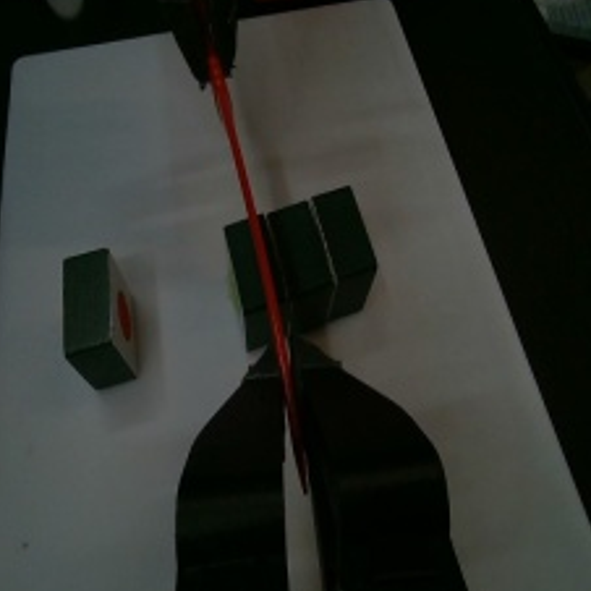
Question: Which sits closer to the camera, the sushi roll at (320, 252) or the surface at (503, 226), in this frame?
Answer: It looks like the sushi roll at (320, 252) is nearer.

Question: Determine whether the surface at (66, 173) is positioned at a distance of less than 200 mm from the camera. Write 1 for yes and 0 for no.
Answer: 0

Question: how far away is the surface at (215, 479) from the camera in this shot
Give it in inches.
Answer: Estimated at 2.9 in.

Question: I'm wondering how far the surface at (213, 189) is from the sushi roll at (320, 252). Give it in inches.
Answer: Looks like 3.6 in.

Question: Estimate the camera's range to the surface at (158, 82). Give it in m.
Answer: That's 0.267 m.

